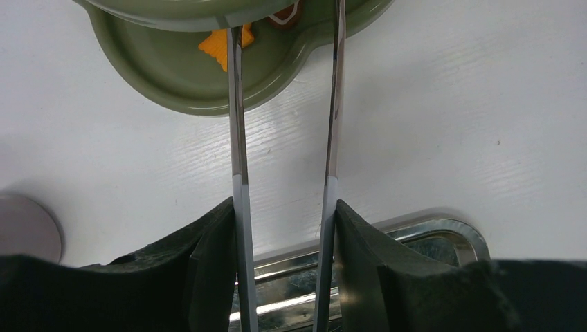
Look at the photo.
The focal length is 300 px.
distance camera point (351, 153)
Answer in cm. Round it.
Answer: 23
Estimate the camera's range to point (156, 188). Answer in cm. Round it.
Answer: 24
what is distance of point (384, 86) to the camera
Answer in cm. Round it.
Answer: 22
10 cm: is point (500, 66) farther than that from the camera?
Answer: yes
